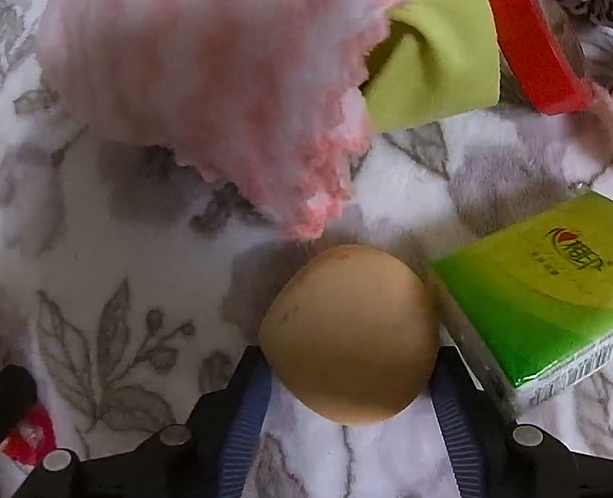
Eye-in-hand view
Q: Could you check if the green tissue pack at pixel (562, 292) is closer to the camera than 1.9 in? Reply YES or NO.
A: NO
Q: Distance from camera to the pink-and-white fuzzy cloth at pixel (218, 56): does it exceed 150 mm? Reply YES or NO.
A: NO
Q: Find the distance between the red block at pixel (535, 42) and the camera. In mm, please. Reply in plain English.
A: The red block at pixel (535, 42) appears at a camera distance of 96 mm.
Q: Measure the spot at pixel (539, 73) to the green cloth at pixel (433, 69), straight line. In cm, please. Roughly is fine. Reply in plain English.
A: The spot at pixel (539, 73) and the green cloth at pixel (433, 69) are 4 cm apart.
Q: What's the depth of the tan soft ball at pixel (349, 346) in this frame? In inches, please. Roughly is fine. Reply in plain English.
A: The camera sees the tan soft ball at pixel (349, 346) at a depth of 4 in.
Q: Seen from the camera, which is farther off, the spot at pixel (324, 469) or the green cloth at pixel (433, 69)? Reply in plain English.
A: Of the spot at pixel (324, 469) and the green cloth at pixel (433, 69), the more distant from the viewpoint is the spot at pixel (324, 469).
